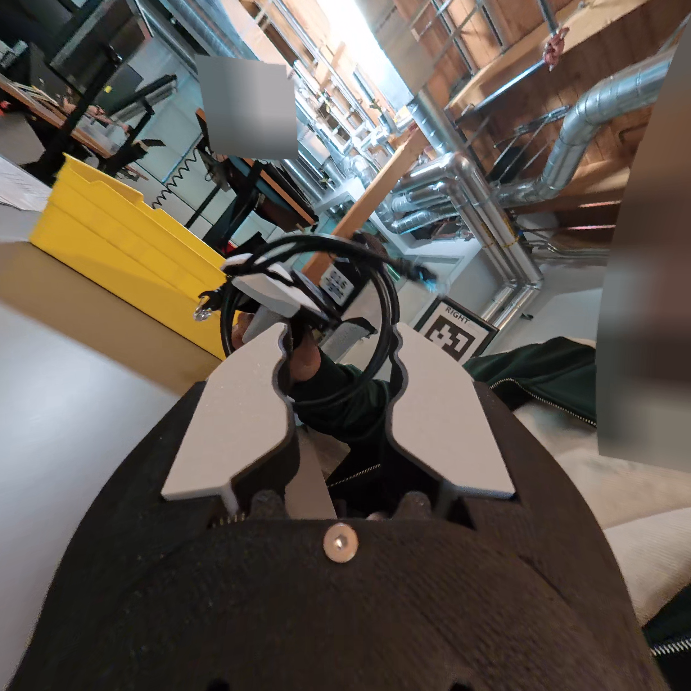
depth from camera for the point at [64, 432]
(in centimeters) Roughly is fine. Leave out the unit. 16
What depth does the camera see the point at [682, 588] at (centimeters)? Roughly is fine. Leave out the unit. 20
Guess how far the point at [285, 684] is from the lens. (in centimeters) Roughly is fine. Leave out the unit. 4
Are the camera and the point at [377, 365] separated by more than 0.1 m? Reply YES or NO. YES.
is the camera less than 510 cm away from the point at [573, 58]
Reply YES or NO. YES.
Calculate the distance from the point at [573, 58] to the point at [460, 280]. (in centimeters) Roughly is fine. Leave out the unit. 183
